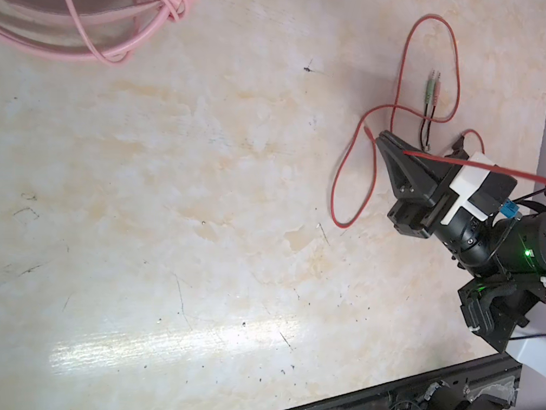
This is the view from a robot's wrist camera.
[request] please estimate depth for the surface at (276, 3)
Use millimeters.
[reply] About 423 millimeters
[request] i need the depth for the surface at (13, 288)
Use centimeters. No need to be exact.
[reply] About 36 centimeters
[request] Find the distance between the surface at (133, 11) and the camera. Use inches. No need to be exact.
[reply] About 13 inches
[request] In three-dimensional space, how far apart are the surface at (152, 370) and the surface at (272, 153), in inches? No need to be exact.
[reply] About 10 inches
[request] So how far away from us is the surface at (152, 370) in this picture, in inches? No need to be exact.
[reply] About 16 inches
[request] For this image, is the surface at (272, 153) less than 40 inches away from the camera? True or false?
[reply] True
